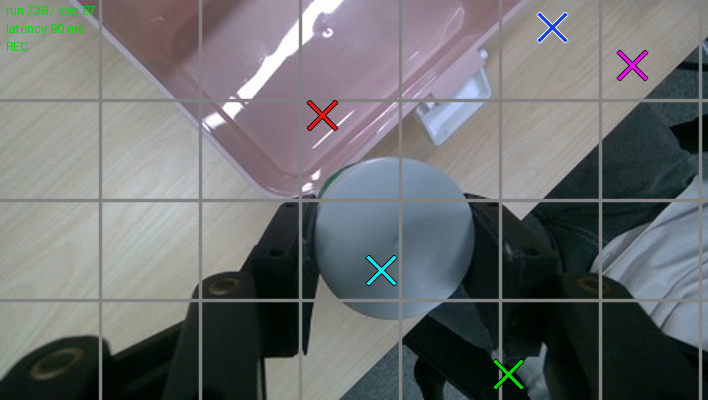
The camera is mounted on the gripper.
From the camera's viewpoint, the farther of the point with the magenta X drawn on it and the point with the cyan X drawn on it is the point with the magenta X drawn on it.
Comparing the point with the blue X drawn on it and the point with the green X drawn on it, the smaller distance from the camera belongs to the point with the blue X drawn on it.
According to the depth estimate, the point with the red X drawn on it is 11.5 inches from the camera.
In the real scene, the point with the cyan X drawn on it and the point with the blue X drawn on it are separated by 12.9 inches, point to point.
